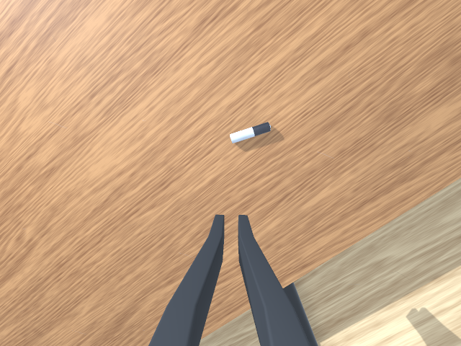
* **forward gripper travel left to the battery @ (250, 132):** 8.5 cm
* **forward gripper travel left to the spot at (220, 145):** 9.4 cm
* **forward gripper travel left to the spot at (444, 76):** 9.9 cm
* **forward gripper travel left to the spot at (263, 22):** 9.9 cm
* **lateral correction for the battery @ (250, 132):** right
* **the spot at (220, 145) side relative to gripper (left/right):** left
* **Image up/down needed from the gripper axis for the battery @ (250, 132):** up
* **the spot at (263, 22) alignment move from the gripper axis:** 3.1 cm right; 16.8 cm up
